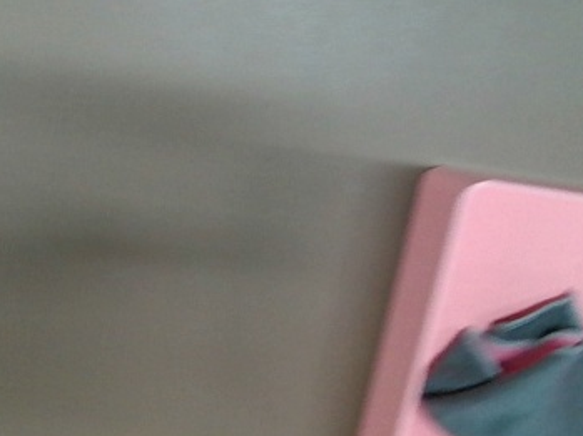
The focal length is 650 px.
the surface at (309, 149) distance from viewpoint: 45.8 cm.
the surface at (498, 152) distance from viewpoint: 47.2 cm.
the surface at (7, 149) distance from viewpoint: 43.4 cm.
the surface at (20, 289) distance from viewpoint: 46.0 cm.
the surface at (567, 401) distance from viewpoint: 48.5 cm.
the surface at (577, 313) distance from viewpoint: 50.6 cm.
